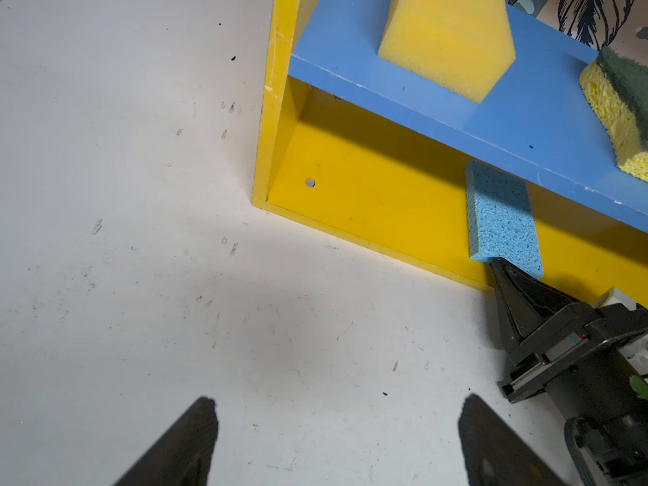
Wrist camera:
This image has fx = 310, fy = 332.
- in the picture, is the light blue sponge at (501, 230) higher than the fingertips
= yes
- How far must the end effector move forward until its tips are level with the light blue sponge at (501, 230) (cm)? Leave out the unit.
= 22.5
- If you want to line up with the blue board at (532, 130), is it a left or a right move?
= right
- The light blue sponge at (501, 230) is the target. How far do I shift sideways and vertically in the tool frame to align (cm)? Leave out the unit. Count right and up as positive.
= +17.1, -5.5
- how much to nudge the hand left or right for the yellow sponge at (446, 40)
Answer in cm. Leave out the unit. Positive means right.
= +6.1
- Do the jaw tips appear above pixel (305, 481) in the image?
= yes
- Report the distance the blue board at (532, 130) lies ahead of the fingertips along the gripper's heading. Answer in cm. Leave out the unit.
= 14.3
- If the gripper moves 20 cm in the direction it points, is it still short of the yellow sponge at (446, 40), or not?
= no
